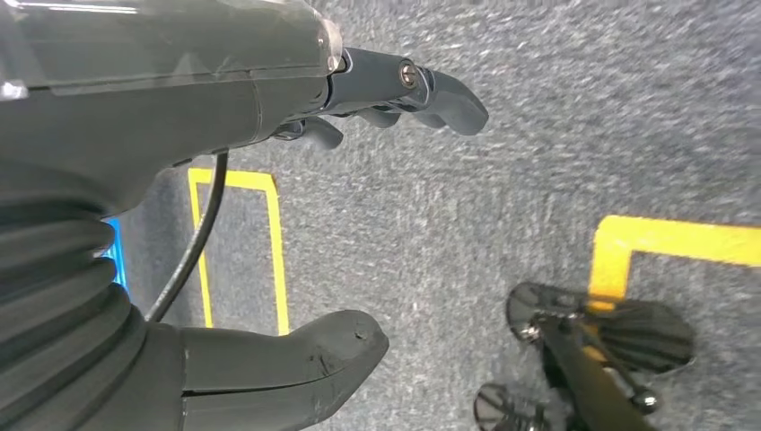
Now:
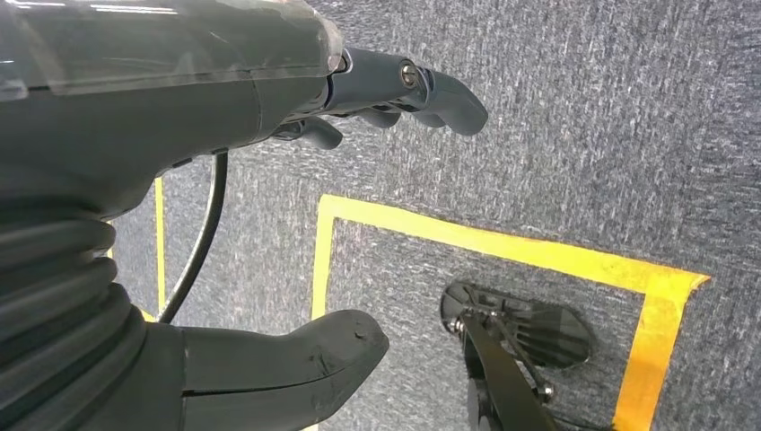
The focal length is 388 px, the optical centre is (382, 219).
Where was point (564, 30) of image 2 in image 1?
out of view
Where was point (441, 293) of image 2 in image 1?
[506, 296]
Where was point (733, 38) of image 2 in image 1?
out of view
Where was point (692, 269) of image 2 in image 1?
out of view
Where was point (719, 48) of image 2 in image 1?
out of view
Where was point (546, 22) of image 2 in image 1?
out of view
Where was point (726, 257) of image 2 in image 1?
out of view
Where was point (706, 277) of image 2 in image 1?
out of view
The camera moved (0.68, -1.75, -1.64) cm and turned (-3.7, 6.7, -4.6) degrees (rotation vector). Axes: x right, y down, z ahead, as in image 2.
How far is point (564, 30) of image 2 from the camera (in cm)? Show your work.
In image 1: out of view, so can't triangulate
Depth by eye ≈ 26.8 cm
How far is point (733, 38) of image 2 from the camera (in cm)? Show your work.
In image 1: out of view, so can't triangulate
Depth by eye ≈ 22.3 cm
